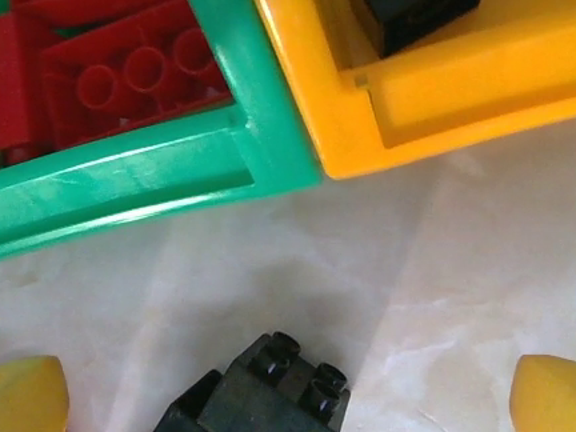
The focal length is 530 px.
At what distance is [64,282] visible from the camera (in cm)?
18.1

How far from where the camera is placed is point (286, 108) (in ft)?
0.368

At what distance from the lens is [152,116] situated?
14.4 centimetres

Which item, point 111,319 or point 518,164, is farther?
point 111,319

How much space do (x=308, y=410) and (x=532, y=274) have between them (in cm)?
7.4

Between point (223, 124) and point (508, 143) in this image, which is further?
point (508, 143)

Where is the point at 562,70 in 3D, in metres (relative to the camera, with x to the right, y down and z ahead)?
(0.058, -0.031, 0.110)

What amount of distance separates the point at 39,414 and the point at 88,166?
0.062 meters

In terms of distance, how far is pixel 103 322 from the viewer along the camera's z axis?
0.584 feet

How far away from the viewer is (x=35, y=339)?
184mm

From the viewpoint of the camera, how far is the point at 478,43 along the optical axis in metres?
0.106

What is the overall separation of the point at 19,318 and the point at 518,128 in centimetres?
17.1

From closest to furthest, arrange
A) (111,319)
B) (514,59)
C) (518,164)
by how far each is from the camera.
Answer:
(514,59), (518,164), (111,319)

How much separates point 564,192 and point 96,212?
129mm

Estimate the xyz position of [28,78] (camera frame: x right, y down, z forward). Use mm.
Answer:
(-74, -39, 147)

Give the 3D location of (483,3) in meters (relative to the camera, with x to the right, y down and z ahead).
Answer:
(0.055, -0.060, 0.144)

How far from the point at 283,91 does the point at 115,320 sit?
108 mm

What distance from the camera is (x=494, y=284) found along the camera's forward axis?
0.498 feet

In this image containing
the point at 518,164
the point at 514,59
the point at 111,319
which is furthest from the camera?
the point at 111,319

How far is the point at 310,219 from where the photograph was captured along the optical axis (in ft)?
0.535

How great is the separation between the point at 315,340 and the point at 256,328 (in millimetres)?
19

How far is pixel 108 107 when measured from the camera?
0.150 m

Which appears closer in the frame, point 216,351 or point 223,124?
point 223,124
